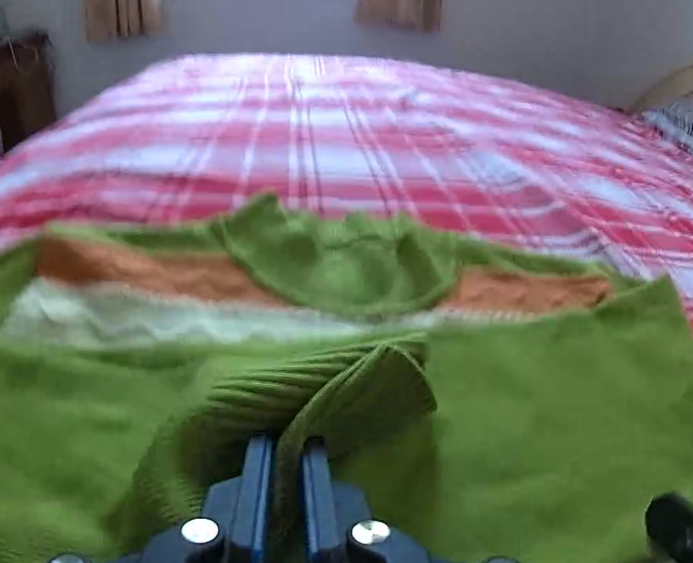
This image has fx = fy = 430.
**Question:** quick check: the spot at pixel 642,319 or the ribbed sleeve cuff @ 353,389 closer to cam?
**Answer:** The ribbed sleeve cuff @ 353,389

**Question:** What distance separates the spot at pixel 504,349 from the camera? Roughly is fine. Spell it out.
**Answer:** Nineteen centimetres

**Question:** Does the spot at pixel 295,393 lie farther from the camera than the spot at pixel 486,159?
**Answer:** No

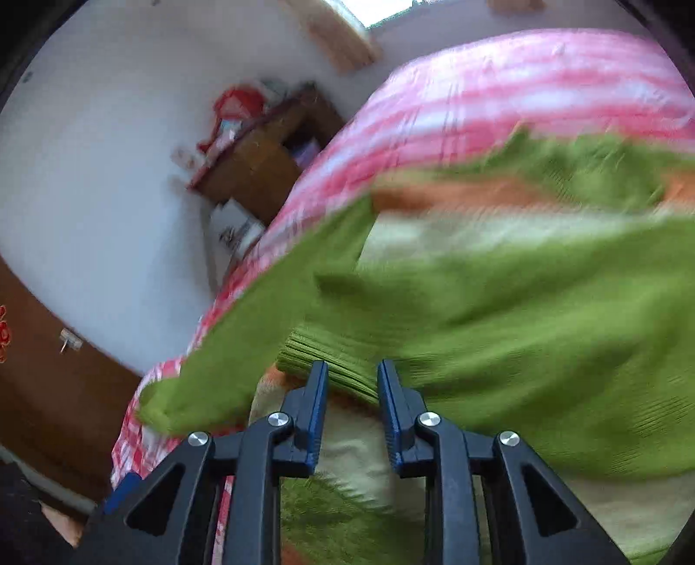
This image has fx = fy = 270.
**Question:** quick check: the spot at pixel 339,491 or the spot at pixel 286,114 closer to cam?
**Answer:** The spot at pixel 339,491

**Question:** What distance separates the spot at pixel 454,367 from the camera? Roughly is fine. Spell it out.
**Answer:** Eleven centimetres

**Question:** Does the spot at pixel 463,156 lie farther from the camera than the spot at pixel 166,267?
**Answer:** No

